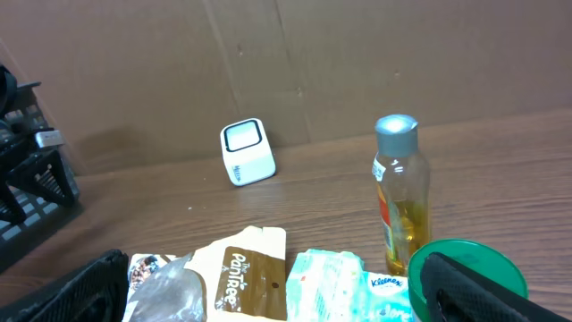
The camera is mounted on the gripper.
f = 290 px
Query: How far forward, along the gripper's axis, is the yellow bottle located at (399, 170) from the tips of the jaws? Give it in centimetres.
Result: Estimated 13.3 cm.
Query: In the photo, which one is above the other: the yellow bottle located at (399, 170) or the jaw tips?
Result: The yellow bottle located at (399, 170) appears above the jaw tips in the photo.
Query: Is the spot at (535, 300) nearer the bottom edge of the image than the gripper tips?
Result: Yes.
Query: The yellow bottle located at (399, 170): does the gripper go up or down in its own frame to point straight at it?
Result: Shift down.
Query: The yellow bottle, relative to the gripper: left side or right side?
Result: Right, judging by the image.
